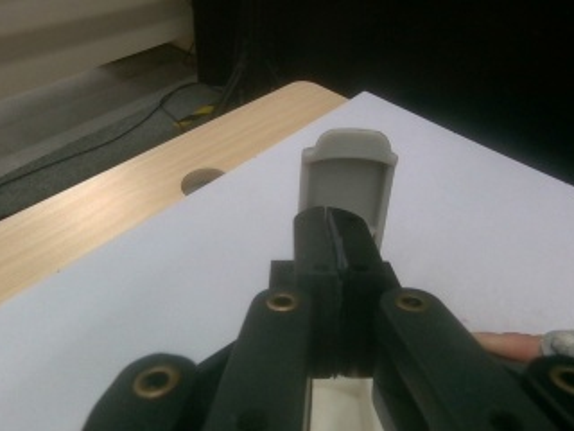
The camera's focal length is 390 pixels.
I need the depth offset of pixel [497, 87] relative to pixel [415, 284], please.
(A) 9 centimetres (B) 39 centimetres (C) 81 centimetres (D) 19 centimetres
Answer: B
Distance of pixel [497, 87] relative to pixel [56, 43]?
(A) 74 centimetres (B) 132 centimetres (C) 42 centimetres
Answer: B
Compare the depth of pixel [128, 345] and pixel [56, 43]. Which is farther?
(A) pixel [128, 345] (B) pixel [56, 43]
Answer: B
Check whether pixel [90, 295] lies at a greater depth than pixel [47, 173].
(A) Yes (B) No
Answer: B
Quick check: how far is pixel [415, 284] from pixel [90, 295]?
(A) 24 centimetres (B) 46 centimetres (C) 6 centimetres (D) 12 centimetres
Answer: A
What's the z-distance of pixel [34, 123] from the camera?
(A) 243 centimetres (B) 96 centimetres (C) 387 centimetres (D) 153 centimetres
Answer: D
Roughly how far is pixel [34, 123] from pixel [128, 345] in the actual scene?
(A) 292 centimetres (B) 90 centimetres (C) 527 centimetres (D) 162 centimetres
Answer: D
